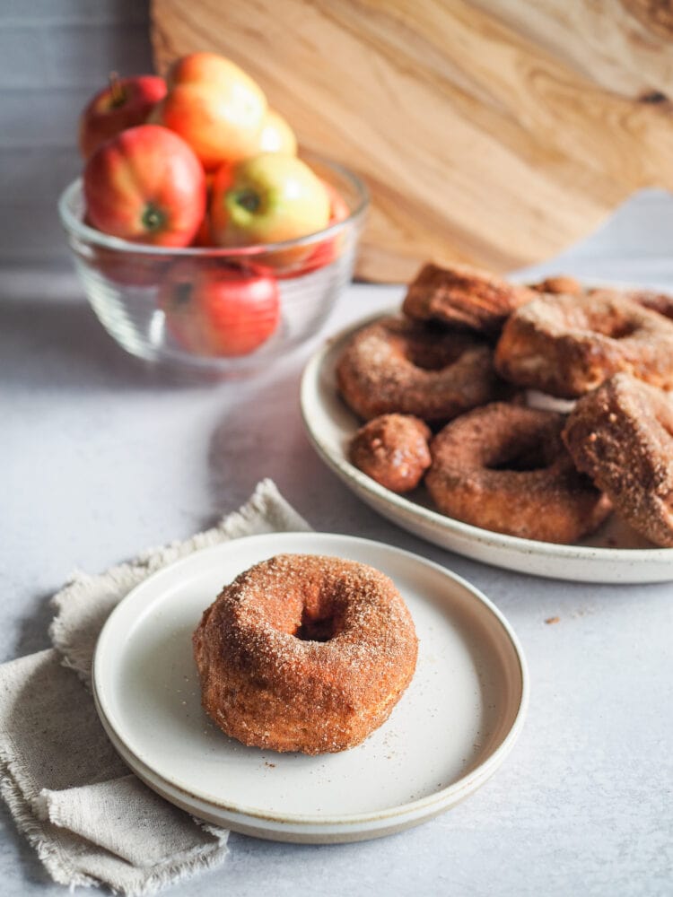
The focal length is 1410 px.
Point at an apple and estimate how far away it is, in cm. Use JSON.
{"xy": [145, 187], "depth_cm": 74.6}
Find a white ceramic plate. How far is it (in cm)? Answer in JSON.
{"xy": [319, 788], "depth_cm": 55.1}
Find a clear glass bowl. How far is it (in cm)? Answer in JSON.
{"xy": [185, 326], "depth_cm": 77.9}
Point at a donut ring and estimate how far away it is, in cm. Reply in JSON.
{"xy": [304, 653], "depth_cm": 56.0}
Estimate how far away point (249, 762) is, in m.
0.558
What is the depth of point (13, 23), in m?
0.859
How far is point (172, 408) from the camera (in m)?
0.791
